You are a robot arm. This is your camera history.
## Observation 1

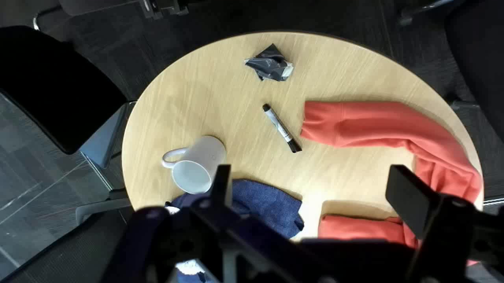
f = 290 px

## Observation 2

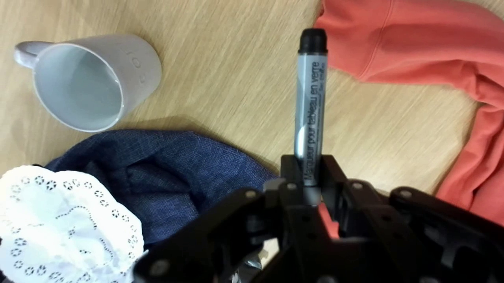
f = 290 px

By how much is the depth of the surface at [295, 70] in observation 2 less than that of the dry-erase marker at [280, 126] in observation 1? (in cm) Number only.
25.6
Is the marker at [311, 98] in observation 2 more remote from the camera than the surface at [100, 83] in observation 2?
no
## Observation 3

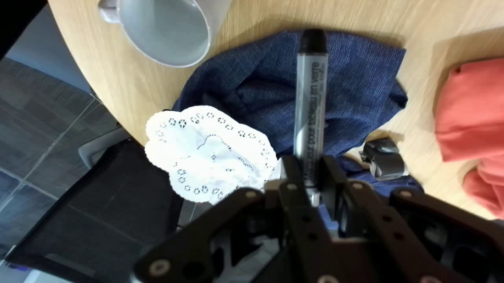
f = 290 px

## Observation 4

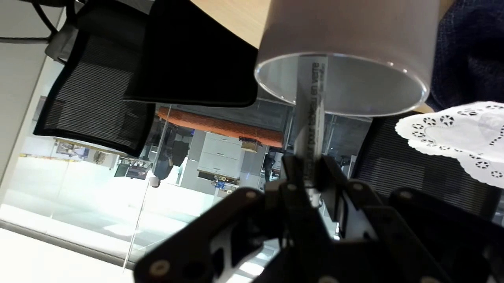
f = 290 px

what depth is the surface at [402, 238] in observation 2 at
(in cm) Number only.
8.8
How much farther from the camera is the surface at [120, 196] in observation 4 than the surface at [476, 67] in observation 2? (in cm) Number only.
419.2
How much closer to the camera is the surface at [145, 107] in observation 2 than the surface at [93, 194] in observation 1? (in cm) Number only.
160.1
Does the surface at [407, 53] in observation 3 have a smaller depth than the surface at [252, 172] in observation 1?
yes
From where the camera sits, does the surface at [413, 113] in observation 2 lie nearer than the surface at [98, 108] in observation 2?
no
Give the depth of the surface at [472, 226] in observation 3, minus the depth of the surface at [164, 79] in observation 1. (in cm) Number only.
-54.8
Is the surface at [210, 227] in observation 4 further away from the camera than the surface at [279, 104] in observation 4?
no
